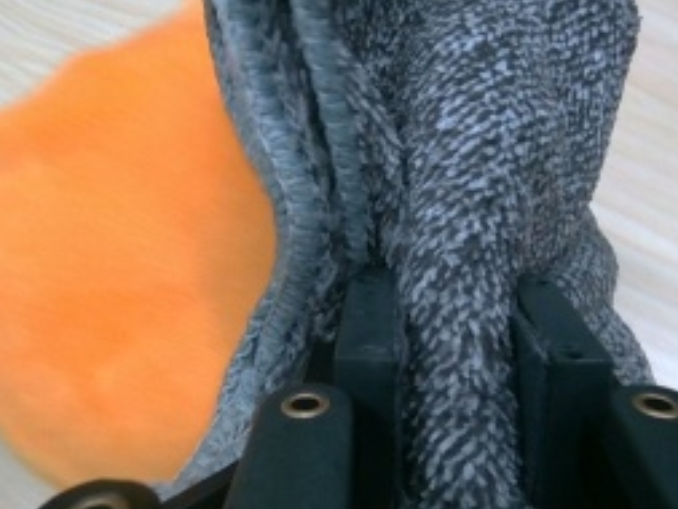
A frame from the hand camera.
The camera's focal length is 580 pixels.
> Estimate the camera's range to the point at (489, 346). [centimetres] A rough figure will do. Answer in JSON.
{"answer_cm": 8}
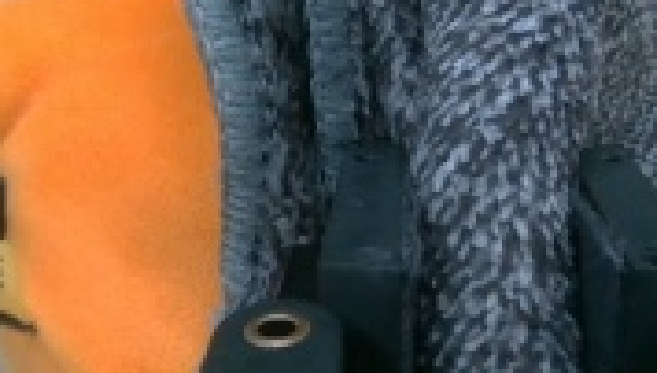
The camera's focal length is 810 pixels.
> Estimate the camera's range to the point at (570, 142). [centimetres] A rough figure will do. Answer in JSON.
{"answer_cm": 9}
